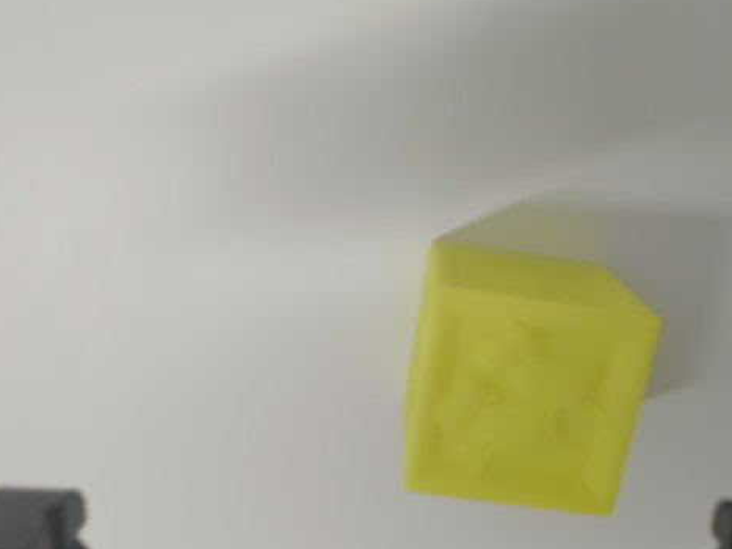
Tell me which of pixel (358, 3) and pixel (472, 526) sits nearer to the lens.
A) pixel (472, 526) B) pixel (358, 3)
B
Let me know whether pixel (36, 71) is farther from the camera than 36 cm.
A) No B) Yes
A
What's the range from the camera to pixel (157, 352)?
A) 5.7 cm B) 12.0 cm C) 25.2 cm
C
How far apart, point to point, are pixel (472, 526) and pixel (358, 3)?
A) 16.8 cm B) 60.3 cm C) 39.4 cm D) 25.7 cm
A
